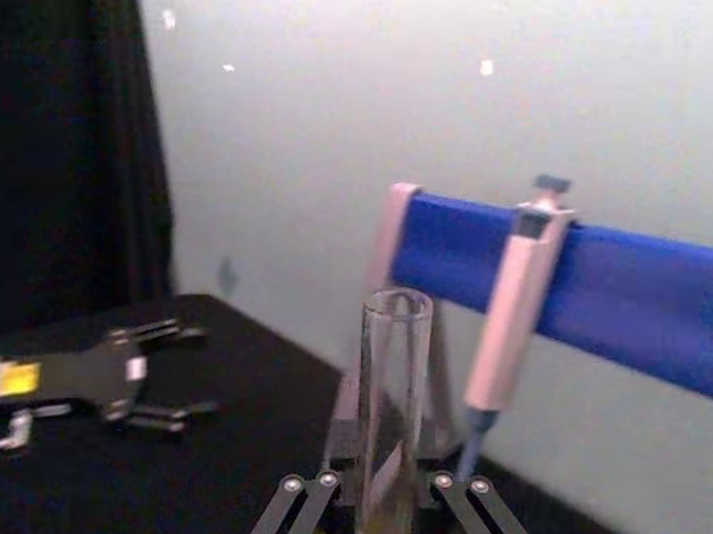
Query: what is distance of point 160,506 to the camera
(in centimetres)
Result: Close to 44.3 cm.
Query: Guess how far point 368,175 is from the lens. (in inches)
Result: Roughly 22.6 in.
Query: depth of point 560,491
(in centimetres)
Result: Its depth is about 46.1 cm.
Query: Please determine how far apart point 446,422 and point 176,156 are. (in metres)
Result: Approximately 0.676 m.
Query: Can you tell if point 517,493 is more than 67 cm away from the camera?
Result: no
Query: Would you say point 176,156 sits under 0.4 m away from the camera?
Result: no
